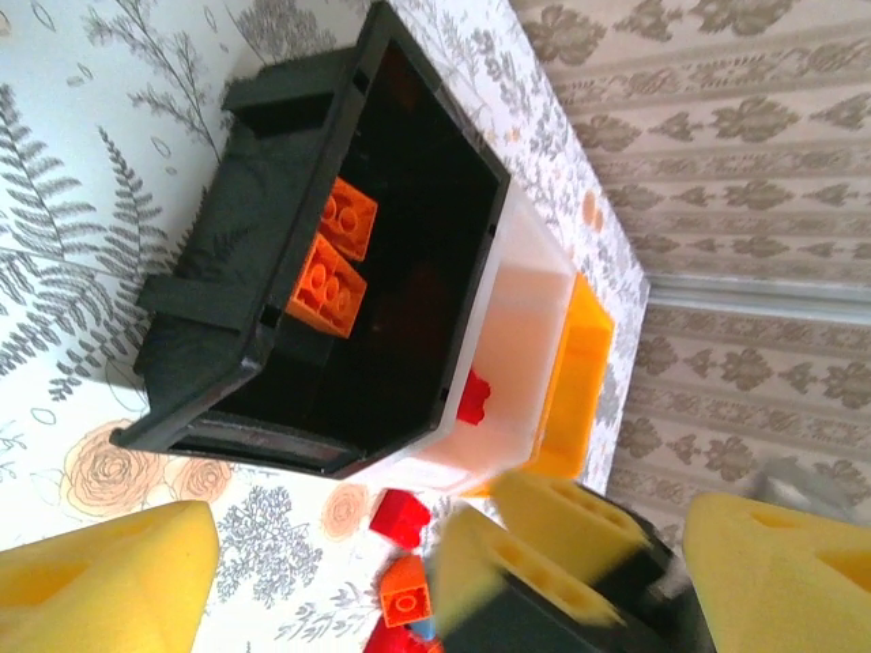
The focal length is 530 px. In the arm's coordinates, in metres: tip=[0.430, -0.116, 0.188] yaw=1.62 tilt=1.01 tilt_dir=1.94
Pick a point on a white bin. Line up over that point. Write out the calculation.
White bin: at (531, 313)
Going straight down, the gripper lands at: (48, 382)
Gap right in the image ≈ 0.278 m
Gap up in the image ≈ -0.011 m, after correcting for the viewing angle (in raw pixels, the point is above the landing spot)
Image right, in the arm's axes = (cos(yaw), sin(yaw)) = (cos(1.62), sin(1.62)) = (-0.049, 0.999)
Image up, in the arm's axes = (-sin(yaw), cos(yaw)) = (-0.999, -0.049)
Move = gap right × image right + gap up × image up = 0.278 × (-0.049, 0.999) + (-0.011) × (-0.999, -0.049) = (-0.003, 0.278) m
Target = tip + move = (0.430, -0.116) + (-0.003, 0.278) = (0.427, 0.162) m
Length of the move = √((-0.003)² + 0.278²) = 0.278 m
Lined up before moving (within 0.02 m)? 0.278 ≥ 0.02, so no
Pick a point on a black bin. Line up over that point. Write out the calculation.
Black bin: at (206, 291)
Going straight down, the gripper lands at: (48, 382)
Gap right in the image ≈ 0.036 m
Gap up in the image ≈ 0.030 m
Image right, in the arm's axes = (cos(yaw), sin(yaw)) = (cos(1.62), sin(1.62)) = (-0.049, 0.999)
Image up, in the arm's axes = (-sin(yaw), cos(yaw)) = (-0.999, -0.049)
Move = gap right × image right + gap up × image up = 0.036 × (-0.049, 0.999) + 0.030 × (-0.999, -0.049) = (-0.032, 0.034) m
Target = tip + move = (0.430, -0.116) + (-0.032, 0.034) = (0.398, -0.082) m
Length of the move = √((-0.032)² + 0.034²) = 0.047 m
Lined up before moving (within 0.02 m)? 0.047 ≥ 0.02, so no
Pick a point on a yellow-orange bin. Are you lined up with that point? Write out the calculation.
Yellow-orange bin: at (579, 369)
Going straight down, the gripper lands at: (48, 382)
Gap right in the image ≈ 0.378 m
Gap up in the image ≈ -0.075 m, after correcting for the viewing angle (in raw pixels, the point is above the landing spot)
Image right, in the arm's axes = (cos(yaw), sin(yaw)) = (cos(1.62), sin(1.62)) = (-0.049, 0.999)
Image up, in the arm's axes = (-sin(yaw), cos(yaw)) = (-0.999, -0.049)
Move = gap right × image right + gap up × image up = 0.378 × (-0.049, 0.999) + (-0.075) × (-0.999, -0.049) = (0.056, 0.381) m
Target = tip + move = (0.430, -0.116) + (0.056, 0.381) = (0.486, 0.265) m
Length of the move = √(0.056² + 0.381²) = 0.385 m
Lined up (within 0.02 m)? 0.385 ≥ 0.02, so no
